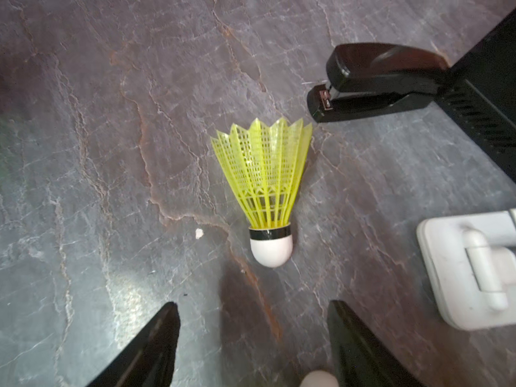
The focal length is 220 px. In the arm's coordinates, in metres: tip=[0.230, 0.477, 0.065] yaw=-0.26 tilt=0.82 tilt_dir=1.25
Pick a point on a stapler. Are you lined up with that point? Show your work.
Stapler: pixel (380, 82)
Going straight down, the gripper lands at: (249, 303)
Error right in the picture ≈ 0.087 m
Error up in the picture ≈ 0.134 m
Picture right, in the arm's axes = (cos(yaw), sin(yaw)) = (cos(-0.26), sin(-0.26)) = (0.966, -0.257)
Picture up, in the arm's axes = (-sin(yaw), cos(yaw)) = (0.257, 0.966)
Move = error right · picture right + error up · picture up = 0.087 · (0.966, -0.257) + 0.134 · (0.257, 0.966) = (0.118, 0.107) m
New position = tip + move = (0.230, 0.477) + (0.118, 0.107) = (0.348, 0.584) m
Distance to move = √(0.118² + 0.107²) = 0.159 m
Lined up (within 0.02 m)? 0.159 ≥ 0.02, so no
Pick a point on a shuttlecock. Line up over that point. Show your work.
Shuttlecock: pixel (263, 189)
Going straight down, the gripper lands at: (249, 303)
Error right in the picture ≈ 0.004 m
Error up in the picture ≈ 0.057 m
Picture right, in the arm's axes = (cos(yaw), sin(yaw)) = (cos(-0.26), sin(-0.26)) = (0.966, -0.257)
Picture up, in the arm's axes = (-sin(yaw), cos(yaw)) = (0.257, 0.966)
Move = error right · picture right + error up · picture up = 0.004 · (0.966, -0.257) + 0.057 · (0.257, 0.966) = (0.019, 0.054) m
New position = tip + move = (0.230, 0.477) + (0.019, 0.054) = (0.249, 0.531) m
Distance to move = √(0.019² + 0.054²) = 0.057 m
Lined up already (within 0.02 m)? 0.057 ≥ 0.02, so no
